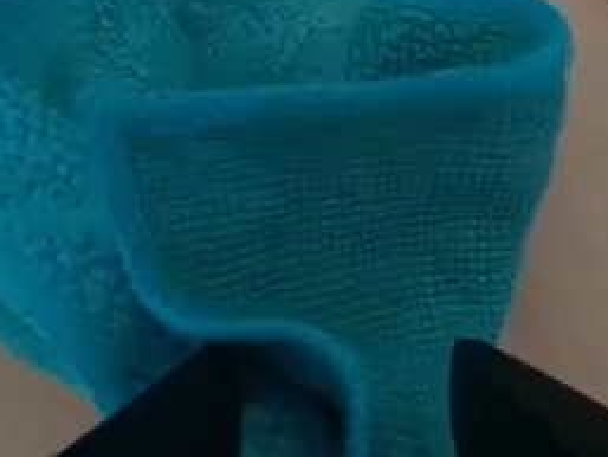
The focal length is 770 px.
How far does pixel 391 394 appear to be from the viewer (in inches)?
4.78

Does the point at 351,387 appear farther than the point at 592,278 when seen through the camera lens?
No

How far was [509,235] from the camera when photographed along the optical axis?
0.130 meters

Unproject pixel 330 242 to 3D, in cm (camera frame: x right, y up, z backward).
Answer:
(0.4, -0.2, -12.5)

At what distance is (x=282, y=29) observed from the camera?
0.150 m

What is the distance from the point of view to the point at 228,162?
122 mm

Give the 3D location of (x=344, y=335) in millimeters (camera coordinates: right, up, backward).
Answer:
(6, -17, -122)

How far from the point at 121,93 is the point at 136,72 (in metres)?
0.014

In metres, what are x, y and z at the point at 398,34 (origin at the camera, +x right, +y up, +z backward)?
(0.018, 0.036, -0.145)

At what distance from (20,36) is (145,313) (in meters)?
0.061

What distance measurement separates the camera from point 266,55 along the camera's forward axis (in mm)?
148

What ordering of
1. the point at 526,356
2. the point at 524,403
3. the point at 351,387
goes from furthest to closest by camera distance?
the point at 526,356 > the point at 351,387 > the point at 524,403

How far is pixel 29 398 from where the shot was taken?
13.4 cm

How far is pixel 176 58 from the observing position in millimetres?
145

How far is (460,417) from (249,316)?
35 mm

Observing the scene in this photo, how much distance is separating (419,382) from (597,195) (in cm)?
5.4

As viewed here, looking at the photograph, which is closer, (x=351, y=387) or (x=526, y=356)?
(x=351, y=387)

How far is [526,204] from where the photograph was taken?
132 millimetres

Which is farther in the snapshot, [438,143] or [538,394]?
[438,143]

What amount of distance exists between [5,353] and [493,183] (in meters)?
0.091

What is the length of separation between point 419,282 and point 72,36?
78 mm

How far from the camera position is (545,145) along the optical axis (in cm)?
13.2

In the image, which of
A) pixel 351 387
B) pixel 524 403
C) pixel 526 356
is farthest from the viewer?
pixel 526 356
